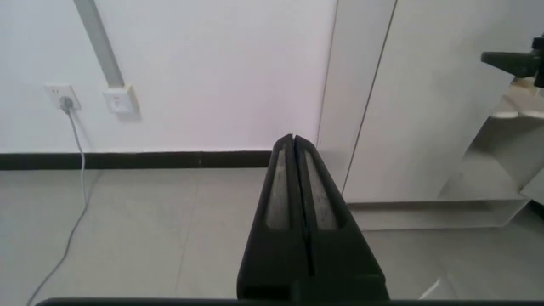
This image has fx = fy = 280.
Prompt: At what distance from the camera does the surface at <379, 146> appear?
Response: 53.4 centimeters from the camera.

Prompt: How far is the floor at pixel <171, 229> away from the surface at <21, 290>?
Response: My estimate is 32.5 centimeters.

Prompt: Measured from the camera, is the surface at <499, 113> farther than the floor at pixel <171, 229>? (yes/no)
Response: No

